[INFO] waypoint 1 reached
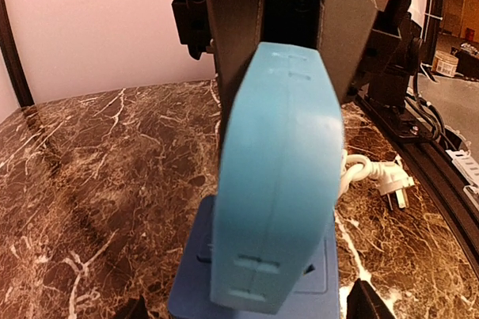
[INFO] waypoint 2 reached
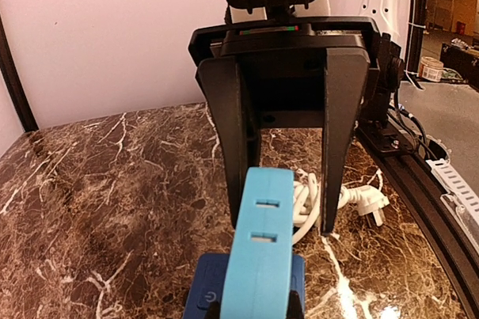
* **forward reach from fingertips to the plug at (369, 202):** 0.144 m
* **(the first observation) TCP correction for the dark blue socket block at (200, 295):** left 0.009 m and up 0.018 m
